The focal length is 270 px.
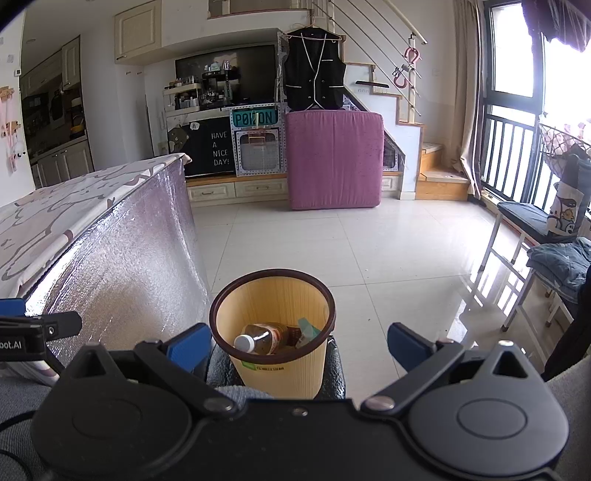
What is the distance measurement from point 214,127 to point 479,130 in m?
2.461

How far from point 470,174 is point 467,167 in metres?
0.078

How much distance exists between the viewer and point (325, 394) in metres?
0.642

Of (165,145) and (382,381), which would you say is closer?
(382,381)

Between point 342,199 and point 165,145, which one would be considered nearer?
point 342,199

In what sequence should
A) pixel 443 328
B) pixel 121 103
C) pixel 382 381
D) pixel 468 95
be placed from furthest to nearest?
pixel 468 95
pixel 121 103
pixel 443 328
pixel 382 381

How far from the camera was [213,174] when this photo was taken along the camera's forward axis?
7.362 feet

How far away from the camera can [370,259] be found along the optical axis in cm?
158.0

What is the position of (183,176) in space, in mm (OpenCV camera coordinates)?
(-347, -235, 732)

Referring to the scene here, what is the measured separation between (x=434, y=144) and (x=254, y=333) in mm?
2716

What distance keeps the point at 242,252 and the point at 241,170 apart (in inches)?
33.83

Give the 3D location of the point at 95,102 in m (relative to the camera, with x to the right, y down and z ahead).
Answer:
(-1.863, -1.387, 1.657)

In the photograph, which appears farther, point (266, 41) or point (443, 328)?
point (266, 41)

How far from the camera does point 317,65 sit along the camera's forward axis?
167.7cm

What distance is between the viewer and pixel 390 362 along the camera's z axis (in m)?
0.983

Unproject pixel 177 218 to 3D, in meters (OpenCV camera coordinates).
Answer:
(-0.324, -0.101, 0.661)

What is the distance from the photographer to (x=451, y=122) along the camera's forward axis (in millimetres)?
2308

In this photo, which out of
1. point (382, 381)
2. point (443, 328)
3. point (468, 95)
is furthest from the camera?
point (468, 95)

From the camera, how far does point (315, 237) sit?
1.800m

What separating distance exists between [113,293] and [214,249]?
1364mm

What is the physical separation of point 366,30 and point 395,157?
1.123m

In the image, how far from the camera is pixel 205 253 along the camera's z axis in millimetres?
1676

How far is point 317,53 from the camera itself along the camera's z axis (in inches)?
63.83
